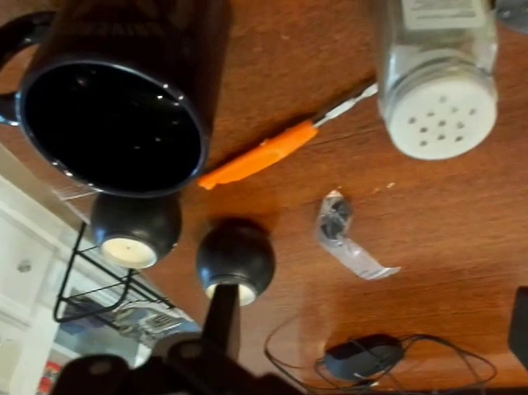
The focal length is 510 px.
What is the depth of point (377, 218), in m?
0.416
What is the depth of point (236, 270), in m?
0.403
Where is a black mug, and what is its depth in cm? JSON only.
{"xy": [111, 104], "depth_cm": 24.9}
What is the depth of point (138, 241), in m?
0.363
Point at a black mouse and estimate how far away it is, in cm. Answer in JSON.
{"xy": [358, 360], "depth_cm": 60.9}
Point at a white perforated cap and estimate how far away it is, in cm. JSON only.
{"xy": [443, 111], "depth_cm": 19.5}
